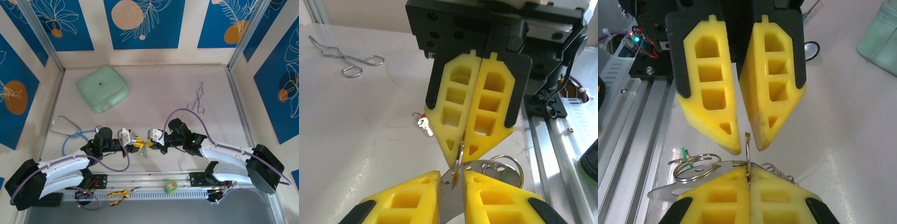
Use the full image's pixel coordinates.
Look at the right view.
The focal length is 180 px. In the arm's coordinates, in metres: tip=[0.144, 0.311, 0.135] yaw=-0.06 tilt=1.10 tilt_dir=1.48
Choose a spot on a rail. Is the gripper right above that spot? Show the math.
Rail: at (630, 121)
Spot straight below the gripper: (739, 213)
Offset right in the picture ≈ -0.154 m
Offset up in the picture ≈ 0.108 m
Picture right, in the arm's axes = (cos(yaw), sin(yaw)) = (cos(-0.06), sin(-0.06)) = (0.998, -0.060)
Picture up, in the arm's axes = (-sin(yaw), cos(yaw)) = (0.060, 0.998)
Move = offset right * picture right + offset up * picture up = -0.154 * (0.998, -0.060) + 0.108 * (0.060, 0.998) = (-0.147, 0.117) m
Target = tip + move = (0.144, 0.311) + (-0.147, 0.117) = (-0.003, 0.428) m
Length of the move = sqrt((-0.147)^2 + 0.117^2) = 0.188 m
Lined up (within 0.02 m)? 0.188 >= 0.02, so no
